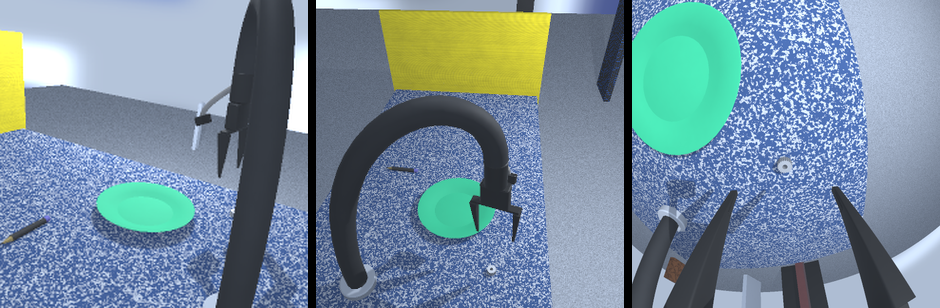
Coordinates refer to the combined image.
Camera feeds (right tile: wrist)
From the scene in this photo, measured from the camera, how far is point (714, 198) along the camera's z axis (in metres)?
0.27

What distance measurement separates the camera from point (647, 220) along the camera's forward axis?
0.32 meters

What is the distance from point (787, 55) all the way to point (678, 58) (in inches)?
6.40

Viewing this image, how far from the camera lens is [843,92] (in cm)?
19.8

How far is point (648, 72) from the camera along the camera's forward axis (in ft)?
0.48

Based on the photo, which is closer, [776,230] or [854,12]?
[776,230]

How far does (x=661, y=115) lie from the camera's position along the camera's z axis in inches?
7.26

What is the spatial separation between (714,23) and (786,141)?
8.00 inches

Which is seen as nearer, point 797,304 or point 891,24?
point 891,24

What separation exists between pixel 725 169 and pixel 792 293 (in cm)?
223.7

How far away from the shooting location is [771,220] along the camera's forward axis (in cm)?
31.2

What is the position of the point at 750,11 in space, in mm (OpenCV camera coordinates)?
(-48, -194, 135)

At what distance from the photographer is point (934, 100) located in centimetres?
82.4

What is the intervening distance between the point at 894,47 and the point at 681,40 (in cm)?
117.5

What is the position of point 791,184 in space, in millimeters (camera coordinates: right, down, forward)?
(10, 55, 268)

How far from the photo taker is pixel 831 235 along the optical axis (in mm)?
368

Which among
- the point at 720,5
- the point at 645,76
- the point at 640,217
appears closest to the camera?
the point at 720,5

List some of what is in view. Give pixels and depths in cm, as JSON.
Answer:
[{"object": "gear", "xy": [784, 161], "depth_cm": 23.0}, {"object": "plate", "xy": [684, 77], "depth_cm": 16.5}]
